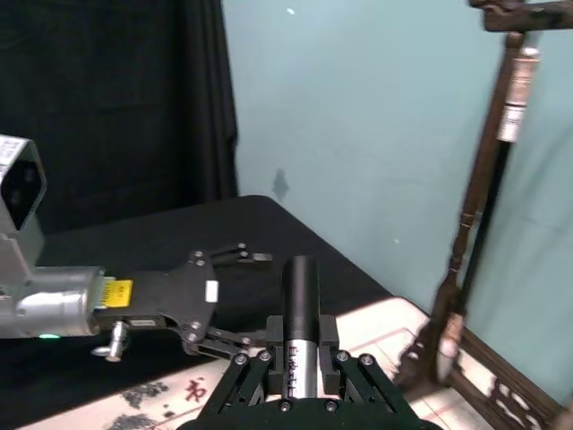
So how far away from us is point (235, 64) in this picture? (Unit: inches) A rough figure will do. 31in
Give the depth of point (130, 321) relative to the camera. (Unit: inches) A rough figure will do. 11in
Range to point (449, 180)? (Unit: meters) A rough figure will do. 0.38m
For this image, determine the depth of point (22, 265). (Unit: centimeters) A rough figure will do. 24cm
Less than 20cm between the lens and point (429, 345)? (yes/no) no
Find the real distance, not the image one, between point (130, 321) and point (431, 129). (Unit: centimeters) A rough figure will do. 36cm
